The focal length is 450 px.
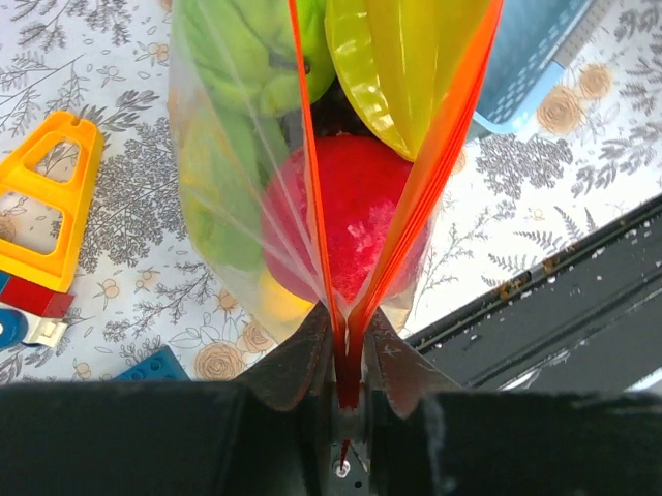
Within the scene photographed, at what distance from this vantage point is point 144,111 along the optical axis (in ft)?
1.19

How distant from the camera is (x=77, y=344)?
36.3 cm

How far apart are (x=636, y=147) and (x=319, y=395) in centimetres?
42.2

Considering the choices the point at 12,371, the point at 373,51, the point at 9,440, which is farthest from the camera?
the point at 12,371

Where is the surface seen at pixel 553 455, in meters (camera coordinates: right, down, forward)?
(0.016, 0.015, 0.030)

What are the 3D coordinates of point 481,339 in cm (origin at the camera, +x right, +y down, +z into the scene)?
(12.9, 7.8, 37.2)

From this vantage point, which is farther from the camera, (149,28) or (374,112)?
(149,28)

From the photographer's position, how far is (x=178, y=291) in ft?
1.20

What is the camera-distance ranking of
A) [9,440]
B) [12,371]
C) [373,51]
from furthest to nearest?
1. [12,371]
2. [373,51]
3. [9,440]

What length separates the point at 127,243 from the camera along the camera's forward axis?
0.36m

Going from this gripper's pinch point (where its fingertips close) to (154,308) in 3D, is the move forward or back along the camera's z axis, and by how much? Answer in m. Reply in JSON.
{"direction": "forward", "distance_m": 0.215}

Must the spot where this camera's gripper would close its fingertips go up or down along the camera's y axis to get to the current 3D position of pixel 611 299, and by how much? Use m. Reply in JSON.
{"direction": "down", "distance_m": 0.024}

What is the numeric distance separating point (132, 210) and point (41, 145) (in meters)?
0.08

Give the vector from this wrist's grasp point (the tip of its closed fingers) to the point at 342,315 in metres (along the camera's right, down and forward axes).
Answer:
(-0.003, -0.001, -0.021)

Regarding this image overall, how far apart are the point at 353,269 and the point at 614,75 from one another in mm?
359

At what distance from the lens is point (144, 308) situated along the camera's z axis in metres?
0.36

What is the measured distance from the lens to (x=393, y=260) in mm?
119

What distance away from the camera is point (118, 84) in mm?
363

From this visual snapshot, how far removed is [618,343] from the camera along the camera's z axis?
1.219ft

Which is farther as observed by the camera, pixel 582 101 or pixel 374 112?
pixel 582 101

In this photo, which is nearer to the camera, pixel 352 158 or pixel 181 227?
pixel 352 158

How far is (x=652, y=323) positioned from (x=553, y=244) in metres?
0.11

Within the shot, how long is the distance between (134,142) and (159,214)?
0.200 ft

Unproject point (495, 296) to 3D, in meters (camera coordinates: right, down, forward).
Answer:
(0.142, 0.041, 0.373)

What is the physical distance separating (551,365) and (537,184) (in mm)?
157

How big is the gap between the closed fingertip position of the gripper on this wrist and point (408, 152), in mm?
59

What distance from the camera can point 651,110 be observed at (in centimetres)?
37.5
